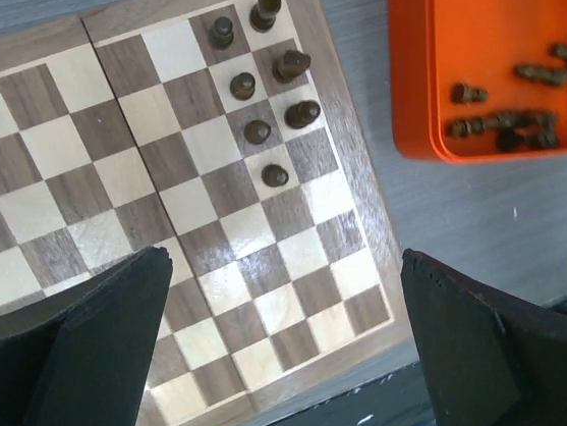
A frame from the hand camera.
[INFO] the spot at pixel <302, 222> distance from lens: 277 mm
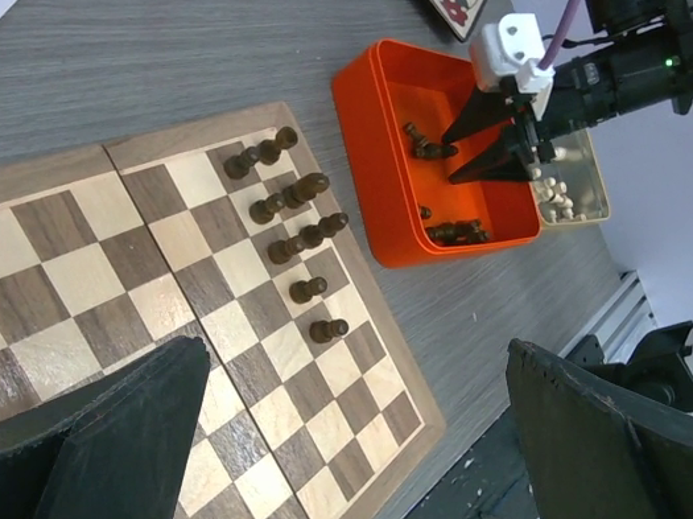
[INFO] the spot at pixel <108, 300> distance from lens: 276 mm
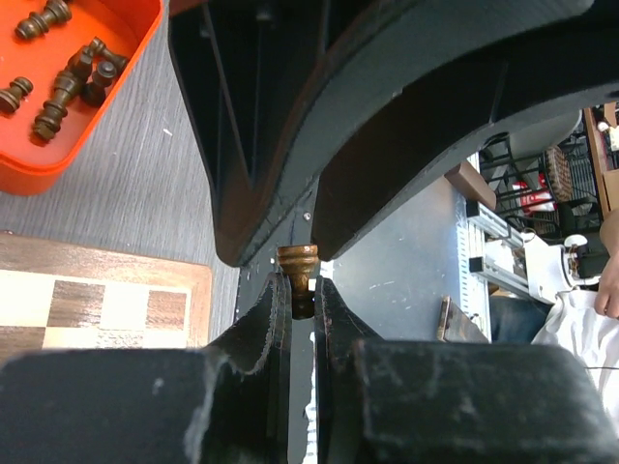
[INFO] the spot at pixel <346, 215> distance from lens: 149 mm
